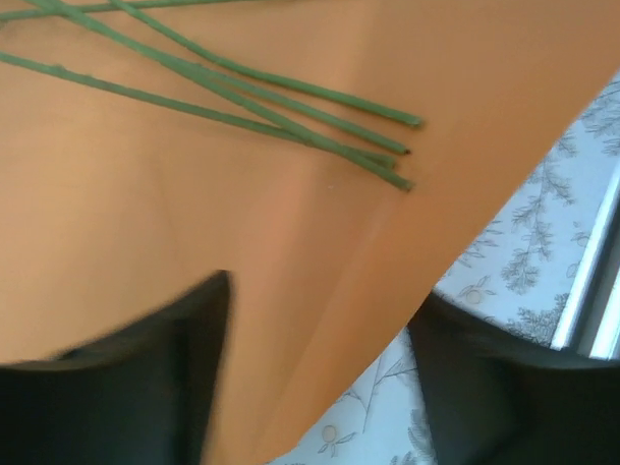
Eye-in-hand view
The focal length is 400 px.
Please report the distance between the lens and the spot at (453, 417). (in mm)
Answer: 89 mm
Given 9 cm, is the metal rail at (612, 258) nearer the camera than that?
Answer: nope
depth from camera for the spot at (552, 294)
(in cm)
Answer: 20.5 cm
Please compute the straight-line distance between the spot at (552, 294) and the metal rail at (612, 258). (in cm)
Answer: 3.5 cm
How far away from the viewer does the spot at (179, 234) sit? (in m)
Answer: 0.237 m
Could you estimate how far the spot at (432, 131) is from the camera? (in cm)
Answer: 21.6 cm
